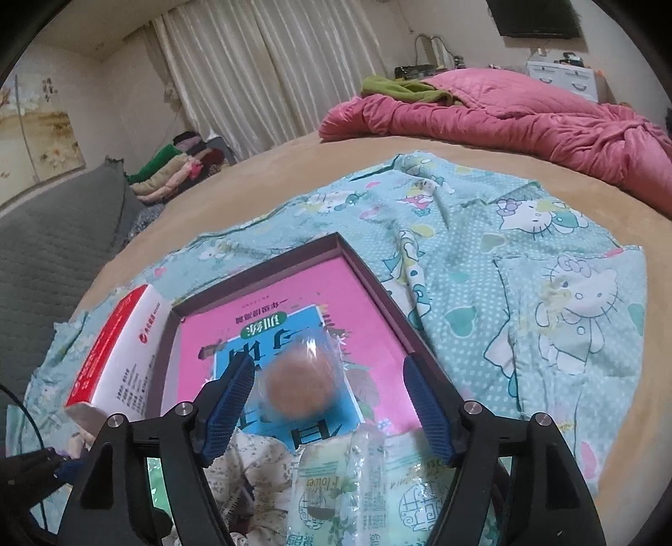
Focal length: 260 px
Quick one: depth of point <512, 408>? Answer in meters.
0.118 meters
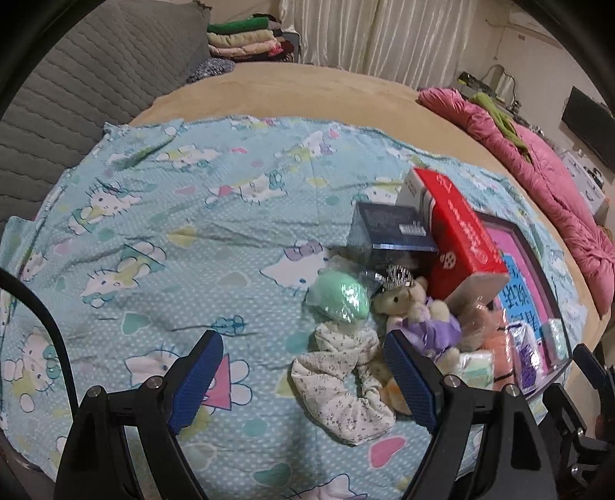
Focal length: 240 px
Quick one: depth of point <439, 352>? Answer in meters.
0.160 meters
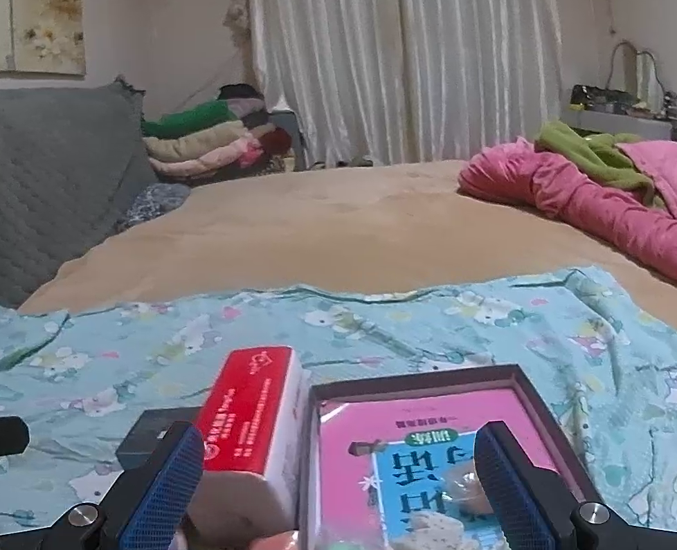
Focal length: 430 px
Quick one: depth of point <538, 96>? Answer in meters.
2.765 meters
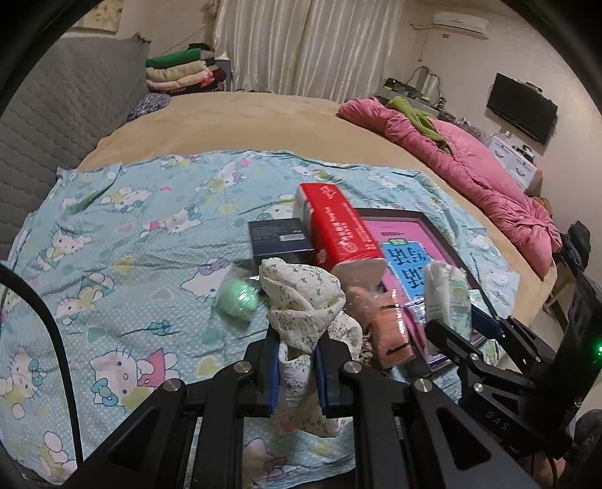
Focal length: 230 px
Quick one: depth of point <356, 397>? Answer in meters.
0.065 meters
